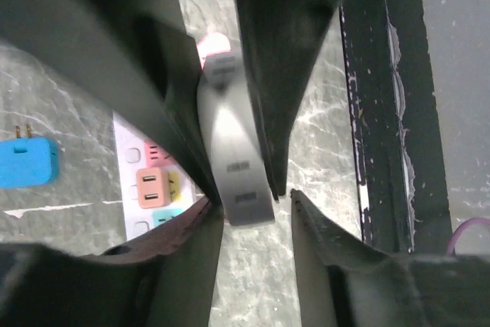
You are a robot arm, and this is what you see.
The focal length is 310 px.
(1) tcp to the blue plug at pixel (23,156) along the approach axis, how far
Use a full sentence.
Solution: Looking down the gripper's axis, the fingertips are behind the blue plug at pixel (23,156) by 5.6 inches.
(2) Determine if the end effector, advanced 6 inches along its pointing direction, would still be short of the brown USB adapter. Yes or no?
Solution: no
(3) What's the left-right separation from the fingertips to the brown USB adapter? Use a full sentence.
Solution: In the left-right direction, the brown USB adapter is displaced from the claw by 4.4 inches left.
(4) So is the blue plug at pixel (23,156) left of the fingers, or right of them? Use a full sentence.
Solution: Measured against the claw, the blue plug at pixel (23,156) lies left.
